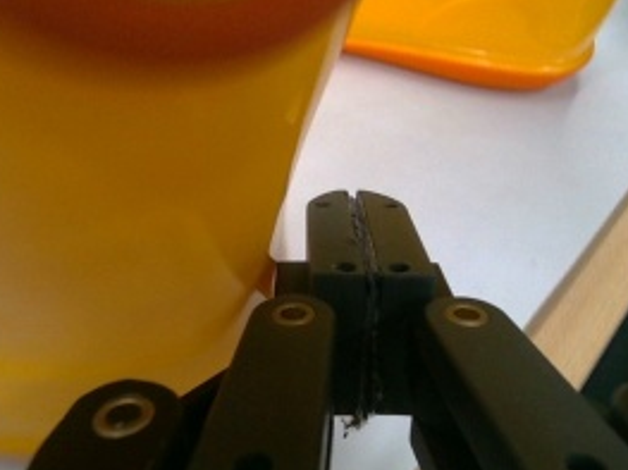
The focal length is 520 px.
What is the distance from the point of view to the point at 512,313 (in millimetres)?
164

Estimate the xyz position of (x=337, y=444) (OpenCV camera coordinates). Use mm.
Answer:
(6, 55, 135)

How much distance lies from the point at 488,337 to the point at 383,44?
0.582 ft

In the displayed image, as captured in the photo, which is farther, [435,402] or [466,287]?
[466,287]

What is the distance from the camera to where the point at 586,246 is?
185 mm

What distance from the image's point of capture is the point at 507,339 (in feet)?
0.232

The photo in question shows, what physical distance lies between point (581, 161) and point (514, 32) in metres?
0.060

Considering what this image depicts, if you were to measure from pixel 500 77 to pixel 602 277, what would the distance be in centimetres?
9.3

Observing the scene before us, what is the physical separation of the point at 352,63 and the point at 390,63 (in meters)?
0.017

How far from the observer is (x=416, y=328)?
0.080 m

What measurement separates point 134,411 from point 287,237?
11.0 cm

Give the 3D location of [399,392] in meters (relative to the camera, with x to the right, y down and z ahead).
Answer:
(0.015, 0.027, 0.089)

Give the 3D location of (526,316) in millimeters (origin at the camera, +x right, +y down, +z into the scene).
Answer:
(68, 26, 165)

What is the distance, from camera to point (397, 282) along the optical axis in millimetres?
86

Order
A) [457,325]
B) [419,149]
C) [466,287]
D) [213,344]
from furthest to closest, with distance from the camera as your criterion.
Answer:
[419,149], [466,287], [213,344], [457,325]

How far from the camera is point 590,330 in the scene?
0.174 m

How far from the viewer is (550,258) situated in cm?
17.8

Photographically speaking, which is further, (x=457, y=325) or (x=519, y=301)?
(x=519, y=301)

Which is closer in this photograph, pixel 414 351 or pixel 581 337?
pixel 414 351

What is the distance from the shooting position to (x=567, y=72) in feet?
0.727

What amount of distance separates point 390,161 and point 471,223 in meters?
0.037

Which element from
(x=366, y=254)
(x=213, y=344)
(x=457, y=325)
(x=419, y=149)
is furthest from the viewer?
(x=419, y=149)

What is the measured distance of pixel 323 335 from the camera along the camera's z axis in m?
0.073
